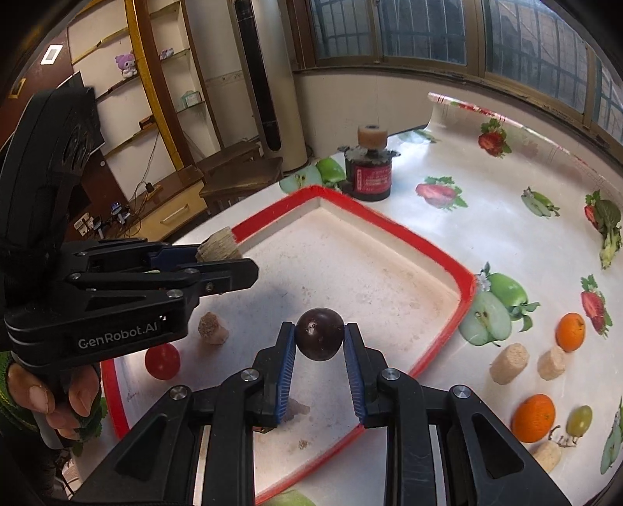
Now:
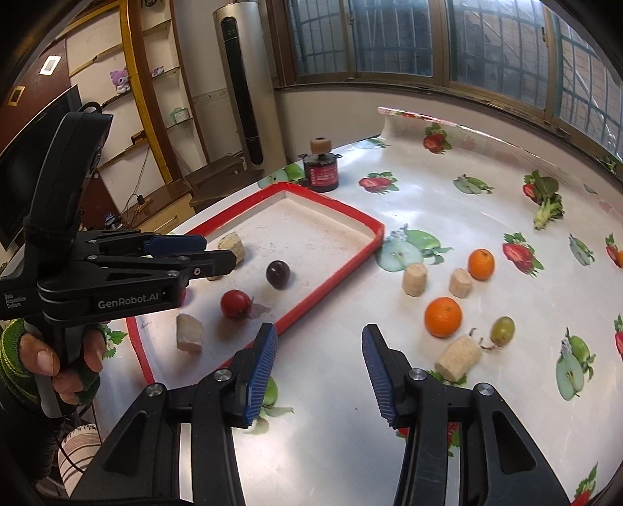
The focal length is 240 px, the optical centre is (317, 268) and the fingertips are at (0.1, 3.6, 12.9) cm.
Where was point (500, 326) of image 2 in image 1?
[580, 419]
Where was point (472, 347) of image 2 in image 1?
[556, 456]
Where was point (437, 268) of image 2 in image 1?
[525, 336]
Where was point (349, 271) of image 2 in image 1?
[431, 356]
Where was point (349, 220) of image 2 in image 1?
[419, 257]
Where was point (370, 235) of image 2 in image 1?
[452, 286]
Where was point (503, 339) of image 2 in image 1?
[579, 433]
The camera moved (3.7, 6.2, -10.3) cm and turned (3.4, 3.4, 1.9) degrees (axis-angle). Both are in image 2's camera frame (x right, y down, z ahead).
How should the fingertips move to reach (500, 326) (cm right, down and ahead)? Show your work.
Same point in image 1: (580, 419)
Lens distortion: too large to triangulate
Depth by eye ≈ 17.0 cm
Right of the camera ≈ 17.0 cm
Down from the camera ≈ 5.5 cm
Offset = (right, down, depth) − fingertips = (17.0, 5.5, 17.0) − (0.1, 3.6, 12.9) = (16.9, 1.9, 4.1) cm
If I closed now, would that point be between the fingertips? no
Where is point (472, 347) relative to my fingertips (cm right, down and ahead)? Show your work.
Same point in image 1: (556, 456)
Lens distortion: too large to triangulate
Depth by eye ≈ 15.9 cm
Right of the camera ≈ 12.7 cm
Down from the camera ≈ 6.5 cm
Offset = (right, down, depth) − fingertips = (12.7, 6.5, 15.9) − (0.1, 3.6, 12.9) = (12.6, 2.9, 3.0) cm
If I closed now, would that point be between the fingertips? no
